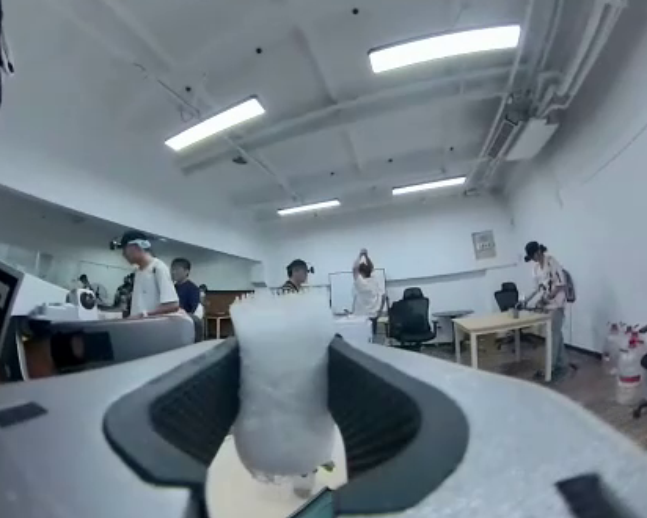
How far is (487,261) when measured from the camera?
459.2 centimetres

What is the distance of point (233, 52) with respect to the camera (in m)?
1.876

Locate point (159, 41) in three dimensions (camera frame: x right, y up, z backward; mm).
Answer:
(-1680, 2302, -1489)

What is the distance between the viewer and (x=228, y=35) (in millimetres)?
1662

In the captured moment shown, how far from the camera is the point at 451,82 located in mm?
2356

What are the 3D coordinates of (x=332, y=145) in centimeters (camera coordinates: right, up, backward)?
(18.5, 187.5, -365.5)

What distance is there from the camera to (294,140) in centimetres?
316.5

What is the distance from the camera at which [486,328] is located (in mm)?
2373

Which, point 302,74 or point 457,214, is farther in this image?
point 457,214

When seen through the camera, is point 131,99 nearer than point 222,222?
Yes

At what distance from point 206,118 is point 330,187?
3048mm

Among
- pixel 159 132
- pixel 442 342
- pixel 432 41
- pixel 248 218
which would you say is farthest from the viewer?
pixel 248 218

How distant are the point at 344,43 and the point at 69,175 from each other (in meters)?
3.634

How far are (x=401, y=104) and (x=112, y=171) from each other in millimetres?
4027

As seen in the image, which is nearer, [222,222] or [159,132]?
[159,132]

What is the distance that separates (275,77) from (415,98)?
1.785m

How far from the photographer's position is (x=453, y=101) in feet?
8.122

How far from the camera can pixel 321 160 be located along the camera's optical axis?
406.8 cm

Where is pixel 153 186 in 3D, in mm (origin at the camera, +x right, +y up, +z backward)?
(-2685, 1112, -3020)

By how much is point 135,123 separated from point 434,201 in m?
5.855

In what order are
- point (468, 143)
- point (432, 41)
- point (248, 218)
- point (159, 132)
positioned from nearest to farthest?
point (432, 41)
point (159, 132)
point (468, 143)
point (248, 218)

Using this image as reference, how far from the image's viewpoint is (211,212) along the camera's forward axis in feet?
14.250

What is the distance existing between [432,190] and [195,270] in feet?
21.118
